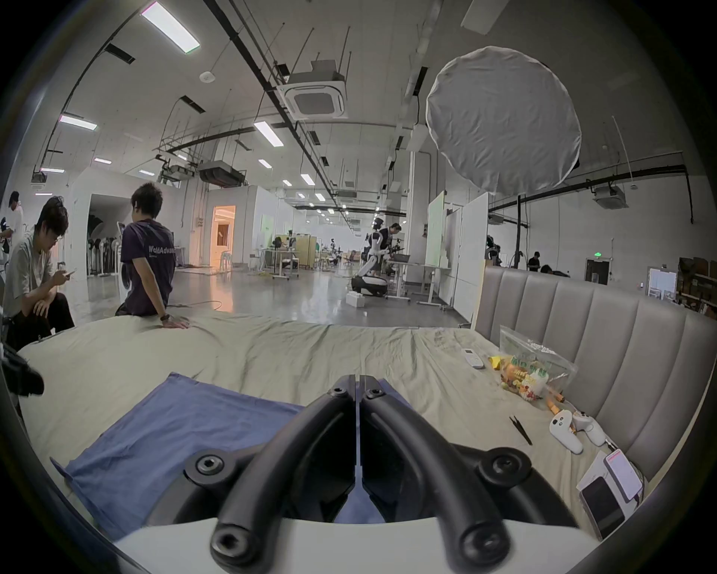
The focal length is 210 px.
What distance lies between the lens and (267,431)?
32.9 centimetres

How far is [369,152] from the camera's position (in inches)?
247.44

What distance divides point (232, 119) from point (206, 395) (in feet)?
22.325

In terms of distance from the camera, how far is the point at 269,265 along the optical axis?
6618mm

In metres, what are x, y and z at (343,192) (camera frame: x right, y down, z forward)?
(-0.568, -3.410, 7.129)

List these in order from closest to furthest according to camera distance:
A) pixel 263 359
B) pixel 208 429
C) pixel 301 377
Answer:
pixel 208 429 < pixel 301 377 < pixel 263 359

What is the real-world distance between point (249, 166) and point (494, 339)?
27.504ft

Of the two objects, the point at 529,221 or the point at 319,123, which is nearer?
the point at 319,123

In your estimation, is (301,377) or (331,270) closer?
(301,377)

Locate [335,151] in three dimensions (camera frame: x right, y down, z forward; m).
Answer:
(-0.821, -4.785, 6.482)

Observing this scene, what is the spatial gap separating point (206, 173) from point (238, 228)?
222.8 cm

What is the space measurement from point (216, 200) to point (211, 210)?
0.409m

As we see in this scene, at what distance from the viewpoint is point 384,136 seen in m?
5.542

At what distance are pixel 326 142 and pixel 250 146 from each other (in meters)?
2.665

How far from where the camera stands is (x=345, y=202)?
23.605 ft

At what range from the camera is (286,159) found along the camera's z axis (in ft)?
20.923

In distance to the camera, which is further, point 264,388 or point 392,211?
point 392,211

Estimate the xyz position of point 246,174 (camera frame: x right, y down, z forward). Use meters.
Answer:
(-4.083, -4.079, 6.299)

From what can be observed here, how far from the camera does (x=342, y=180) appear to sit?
7.271 meters

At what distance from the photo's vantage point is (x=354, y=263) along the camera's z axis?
692.3cm

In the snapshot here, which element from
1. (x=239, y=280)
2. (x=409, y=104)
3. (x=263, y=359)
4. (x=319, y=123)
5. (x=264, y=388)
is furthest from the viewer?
(x=319, y=123)

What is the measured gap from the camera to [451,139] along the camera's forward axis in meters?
0.896

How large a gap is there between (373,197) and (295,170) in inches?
120.67
